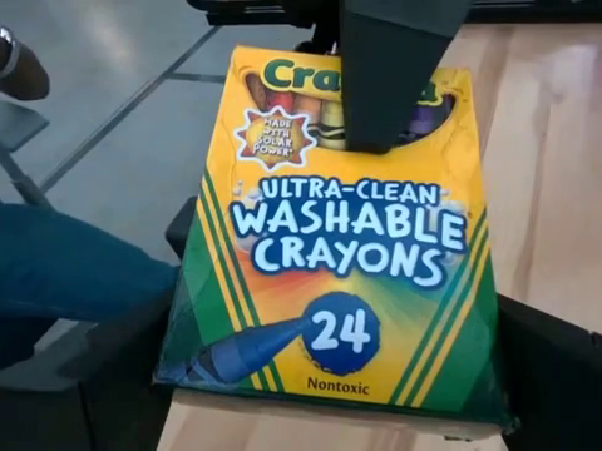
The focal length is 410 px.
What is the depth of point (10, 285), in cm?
63.4
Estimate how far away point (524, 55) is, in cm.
44.7
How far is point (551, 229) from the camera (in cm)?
30.5
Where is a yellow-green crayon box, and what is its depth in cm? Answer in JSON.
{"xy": [335, 306], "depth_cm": 8.4}
